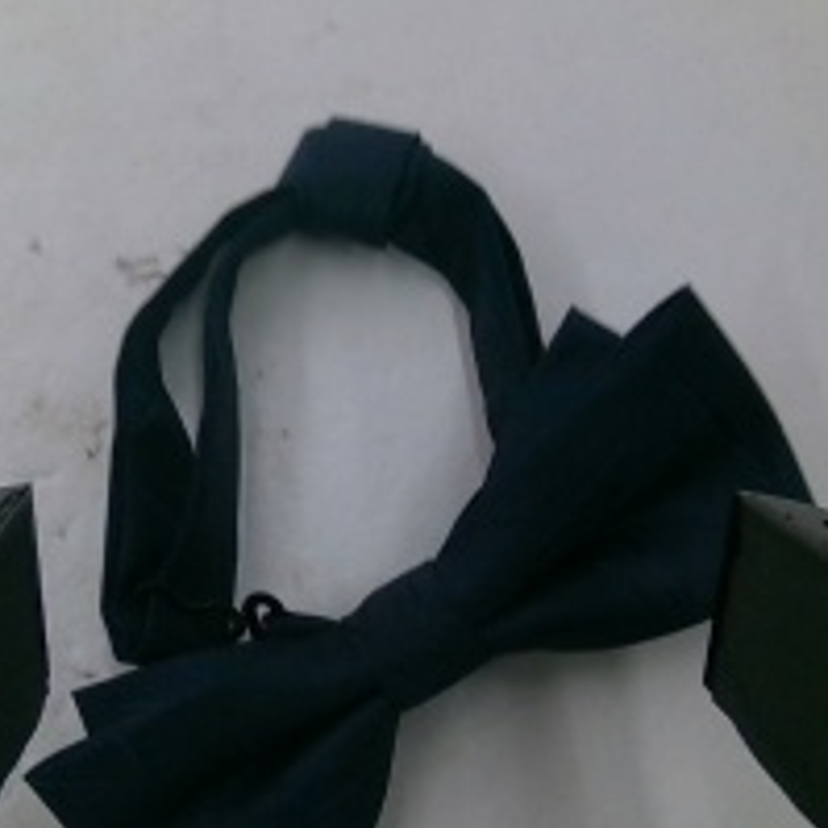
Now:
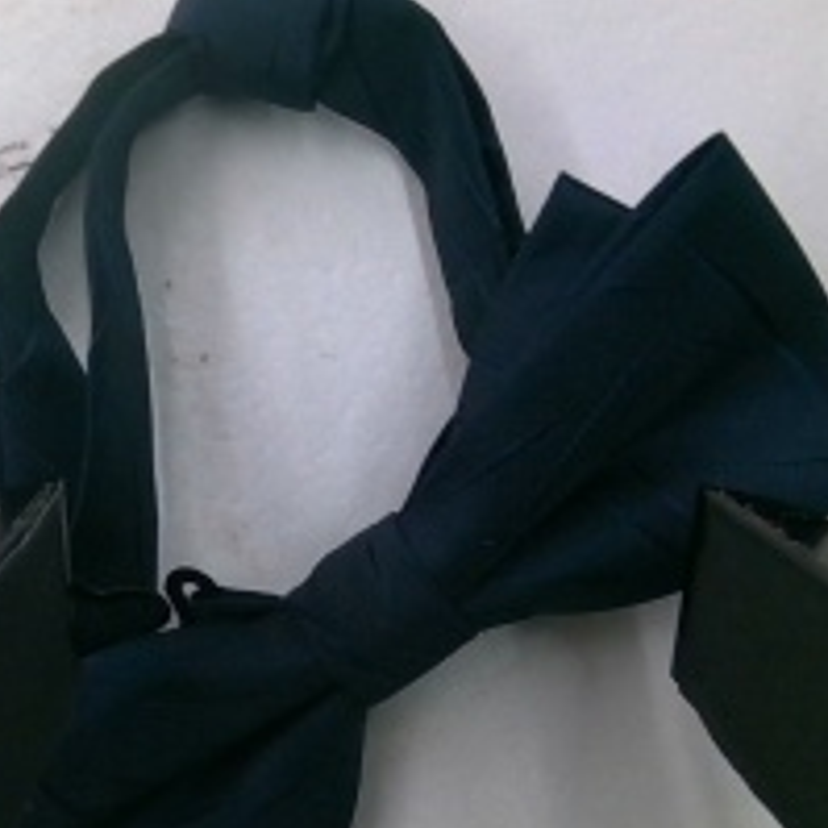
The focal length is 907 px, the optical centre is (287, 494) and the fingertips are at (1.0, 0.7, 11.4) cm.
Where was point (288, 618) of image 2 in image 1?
[341, 634]
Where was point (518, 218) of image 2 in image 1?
[538, 340]
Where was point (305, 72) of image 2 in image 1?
[381, 221]
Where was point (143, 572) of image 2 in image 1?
[224, 593]
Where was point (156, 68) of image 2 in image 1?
[265, 209]
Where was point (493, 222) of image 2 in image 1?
[519, 342]
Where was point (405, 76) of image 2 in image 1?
[458, 229]
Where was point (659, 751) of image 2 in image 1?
[643, 779]
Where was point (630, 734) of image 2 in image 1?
[619, 762]
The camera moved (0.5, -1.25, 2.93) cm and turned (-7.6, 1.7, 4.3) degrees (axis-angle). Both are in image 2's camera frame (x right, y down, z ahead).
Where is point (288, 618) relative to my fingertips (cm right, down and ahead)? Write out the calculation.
Same point in image 1: (341, 634)
Lens distortion: small
Without the rotation = (341, 634) rotated by (7.6, -1.7, -4.3) degrees = (319, 509)
Disparity in y = 509 - 618 = -109 px
Pixels from centre = 509 - 494 = 15 px
Depth = (focal length × move down - pixels from centre × move ahead) / disparity = (907 × (-1.25) - 15 × 2.93) / (-109) = (-1133.75 - 43.95) / (-109) = -1177.7 / (-109) = 10.8 cm
Right of the camera = (x - centre x) × depth / focal length = (288 - 287) × 10.8 / 907 = 0.0 cm
Down from the camera = (y - centre y) × depth / focal length = (618 - 494) × 10.8 / 907 = 1.5 cm
Offset = (right, down, depth) - fingertips = (0.0, 1.5, 10.8) - (1.0, 0.7, 11.4) = (-1.0, 0.8, -0.6) cm
If I closed now, would that point be between the fingertips? yes
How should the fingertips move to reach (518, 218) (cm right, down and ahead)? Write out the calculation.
Same point in image 1: (538, 340)
Lens distortion: small
Without the rotation = (538, 340) rotated by (7.6, -1.7, -4.3) degrees = (500, 196)
Disparity in y = 196 - 218 = -22 px
Pixels from centre = 196 - 494 = -298 px
Depth = (focal length × move down - pixels from centre × move ahead) / disparity = (907 × (-1.25) - (-298) × 2.93) / (-22) = (-1133.75 - (-873.14)) / (-22) = -260.61 / (-22) = 11.8 cm
Right of the camera = (x - centre x) × depth / focal length = (518 - 287) × 11.8 / 907 = 3.0 cm
Down from the camera = (y - centre y) × depth / focal length = (218 - 494) × 11.8 / 907 = -3.6 cm
Offset = (right, down, depth) - fingertips = (3.0, -3.6, 11.8) - (1.0, 0.7, 11.4) = (2.0, -4.3, 0.4) cm
If I closed now, would that point be between the fingertips? no
